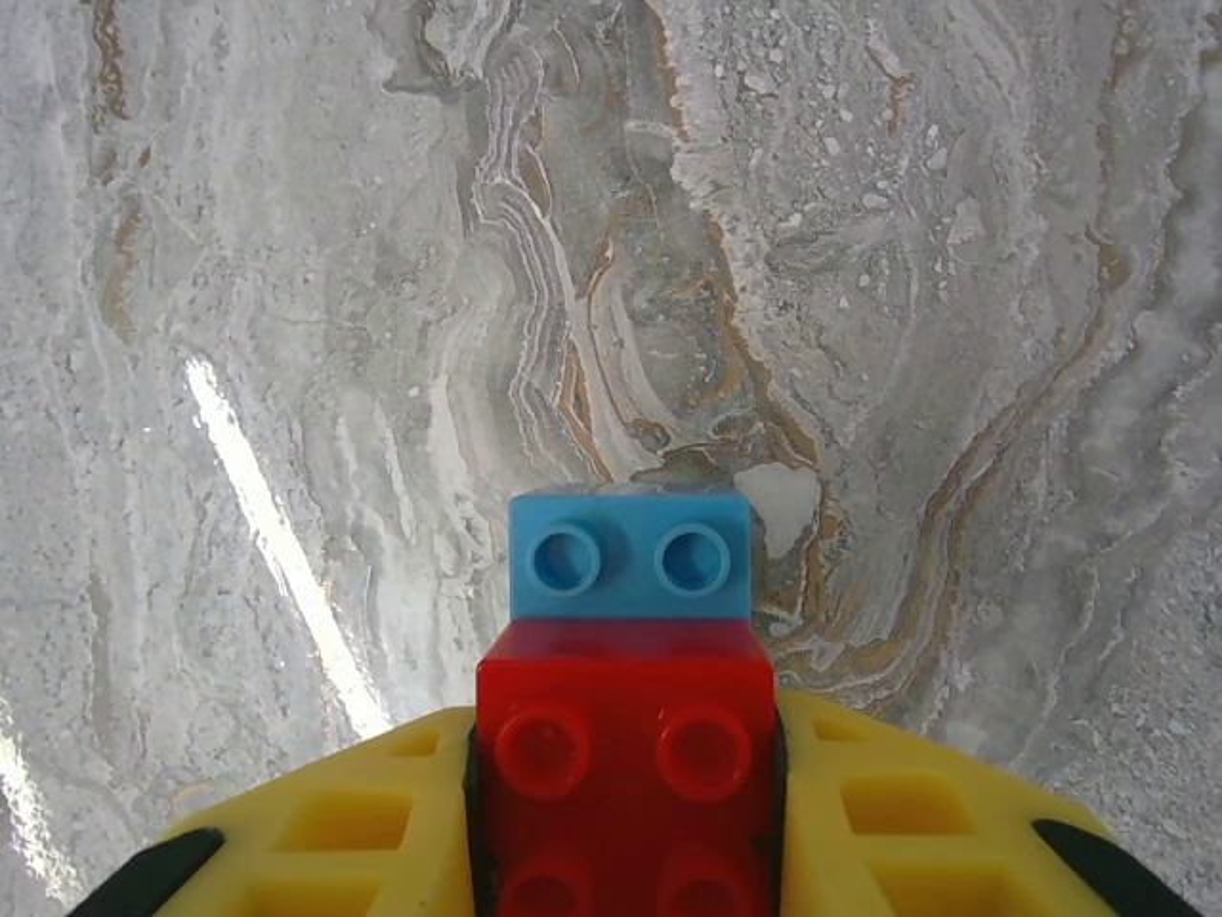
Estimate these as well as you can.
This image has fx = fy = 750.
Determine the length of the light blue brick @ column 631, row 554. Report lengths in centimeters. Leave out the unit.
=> 2.9
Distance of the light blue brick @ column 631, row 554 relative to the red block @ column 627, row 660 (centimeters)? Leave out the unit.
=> 1.6
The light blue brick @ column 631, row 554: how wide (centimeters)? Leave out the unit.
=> 1.5
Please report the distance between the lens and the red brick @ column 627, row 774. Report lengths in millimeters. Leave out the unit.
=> 78
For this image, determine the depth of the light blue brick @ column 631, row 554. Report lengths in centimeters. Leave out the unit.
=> 9.1
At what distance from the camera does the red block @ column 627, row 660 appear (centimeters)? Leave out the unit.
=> 7.8
